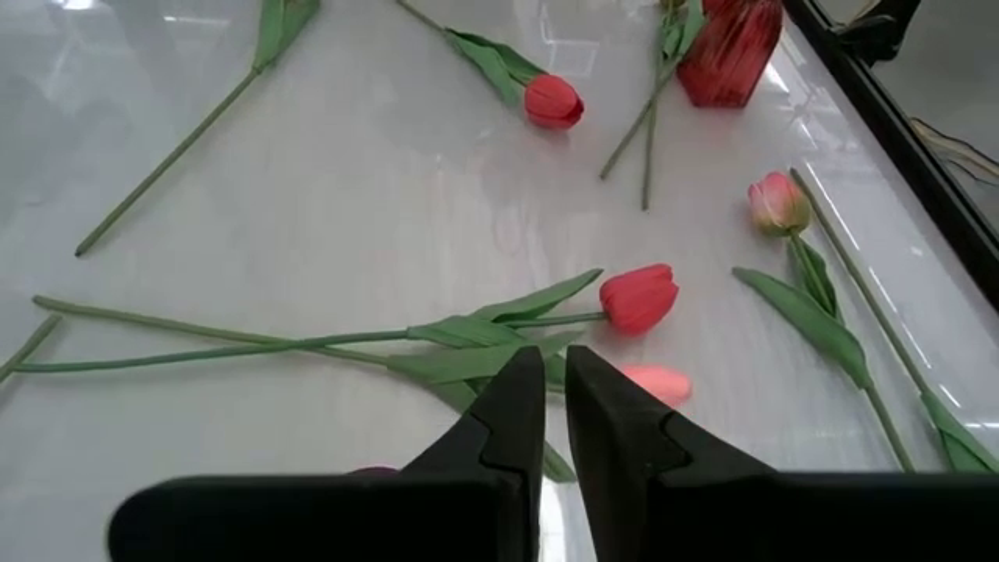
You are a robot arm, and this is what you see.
<question>If a zoomed-in crop is centered on the red tulip at [640, 291] and I want it on the leaf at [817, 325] instead, which way do I slide the crop, right or left?</question>
<answer>right</answer>
<question>If you listed the objects in the order a Hebrew reader scans a line, which comes first, the red tulip at [640, 291] or the leaf?</question>
<answer>the leaf</answer>
<question>If the image is covered over from the top downward, is the pink tulip at [778, 202] hidden before the leaf?</question>
<answer>yes</answer>
